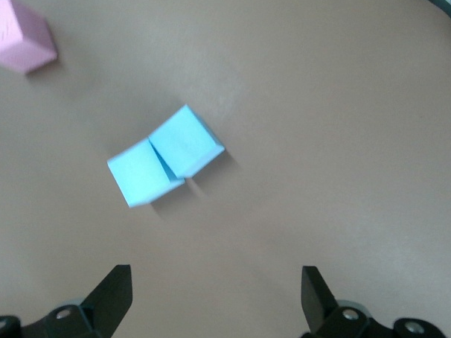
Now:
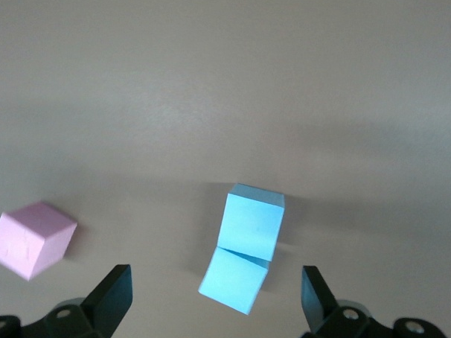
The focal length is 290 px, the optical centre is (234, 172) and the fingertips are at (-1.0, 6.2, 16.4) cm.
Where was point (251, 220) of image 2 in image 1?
[186, 137]
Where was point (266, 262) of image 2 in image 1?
[172, 175]
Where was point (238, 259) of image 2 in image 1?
[155, 158]
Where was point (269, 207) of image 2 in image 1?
[208, 138]
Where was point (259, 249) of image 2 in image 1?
[175, 162]
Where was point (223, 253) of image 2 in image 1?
[148, 146]
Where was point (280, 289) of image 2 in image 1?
[169, 218]
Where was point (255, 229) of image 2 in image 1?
[184, 145]
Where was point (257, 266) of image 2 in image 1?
[164, 173]
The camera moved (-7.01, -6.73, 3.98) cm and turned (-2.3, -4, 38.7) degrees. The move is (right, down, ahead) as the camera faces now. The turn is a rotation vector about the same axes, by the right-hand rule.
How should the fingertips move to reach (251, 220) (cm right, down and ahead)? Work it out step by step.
Match in image 1: (186, 137)
Lens distortion: small
Corrected for the turn = (186, 137) rotated by (2.3, 4, -38.7) degrees = (190, 157)
Disparity in y = 157 - 220 = -63 px
Pixels from centre = 157 - 172 = -15 px
Depth = (focal length * move down - pixels from centre * move ahead) / disparity = (290 * (-6.73) - (-15) * 3.98) / (-63) = (-1951.7 - (-59.7)) / (-63) = -1892 / (-63) = 30.0 cm
Right of the camera = (x - centre x) * depth / focal length = (251 - 234) * 30.0 / 290 = 1.8 cm
Down from the camera = (y - centre y) * depth / focal length = (220 - 172) * 30.0 / 290 = 5.0 cm
From the fingertips = (right, down, depth) - fingertips = (1.8, 5.0, 30.0) - (-1.0, 6.2, 16.4) = (2.8, -1.2, 13.6) cm
If I closed now, would that point be between the fingertips? no
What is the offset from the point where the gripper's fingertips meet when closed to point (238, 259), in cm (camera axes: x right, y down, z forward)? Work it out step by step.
Match in image 1: (155, 158)
Lens distortion: small
Corrected for the turn = (155, 158) rotated by (2.3, 4, -38.7) degrees = (180, 193)
Disparity in y = 193 - 259 = -66 px
Pixels from centre = 193 - 172 = 21 px
Depth = (focal length * move down - pixels from centre * move ahead) / disparity = (290 * (-6.73) - 21 * 3.98) / (-66) = (-1951.7 - 83.58) / (-66) = -2035.28 / (-66) = 30.8 cm
Right of the camera = (x - centre x) * depth / focal length = (238 - 234) * 30.8 / 290 = 0.4 cm
Down from the camera = (y - centre y) * depth / focal length = (259 - 172) * 30.8 / 290 = 9.2 cm
From the fingertips = (right, down, depth) - fingertips = (0.4, 9.2, 30.8) - (-1.0, 6.2, 16.4) = (1.4, 3.0, 14.4) cm
If I closed now, would that point be between the fingertips? no
